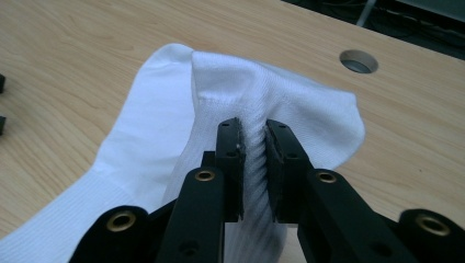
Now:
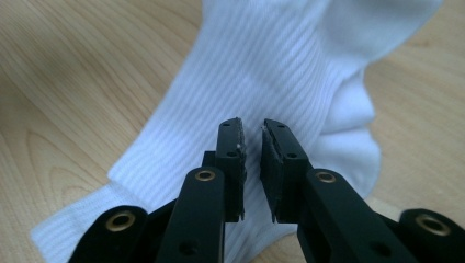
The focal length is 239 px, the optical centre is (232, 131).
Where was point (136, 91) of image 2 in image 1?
[39, 155]
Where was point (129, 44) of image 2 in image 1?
[38, 121]
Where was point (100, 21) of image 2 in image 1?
[16, 106]
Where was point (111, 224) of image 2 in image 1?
on the gripper
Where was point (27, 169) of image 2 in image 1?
out of view
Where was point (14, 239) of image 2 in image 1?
out of view
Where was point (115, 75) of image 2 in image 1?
[25, 145]
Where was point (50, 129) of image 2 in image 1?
out of view
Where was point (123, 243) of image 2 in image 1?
on the gripper
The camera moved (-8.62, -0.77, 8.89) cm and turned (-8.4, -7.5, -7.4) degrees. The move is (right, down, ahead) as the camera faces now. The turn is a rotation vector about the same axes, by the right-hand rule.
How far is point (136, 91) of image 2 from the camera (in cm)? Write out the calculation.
Same point in image 1: (39, 155)
Lens distortion: small
Without the rotation = (39, 155) rotated by (8.4, 7.5, 7.4) degrees = (86, 98)
Shift in x = 86 − 136 = -50 px
Pixels from centre = 86 − 232 = -146 px
Depth = (focal length × move right − pixels from centre × move ahead) ÷ shift = (239 × (-8.62) − (-146) × 8.89) ÷ (-50) = (-2060.18 − (-1297.94)) ÷ (-50) = -762.24 ÷ (-50) = 15.2 cm
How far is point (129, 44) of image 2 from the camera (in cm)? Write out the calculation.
Same point in image 1: (38, 121)
Lens distortion: small
Without the rotation = (38, 121) rotated by (8.4, 7.5, 7.4) degrees = (86, 66)
Shift in x = 86 − 129 = -43 px
Pixels from centre = 86 − 232 = -146 px
Depth = (focal length × move right − pixels from centre × move ahead) ÷ shift = (239 × (-8.62) − (-146) × 8.89) ÷ (-43) = (-2060.18 − (-1297.94)) ÷ (-43) = -762.24 ÷ (-43) = 17.7 cm
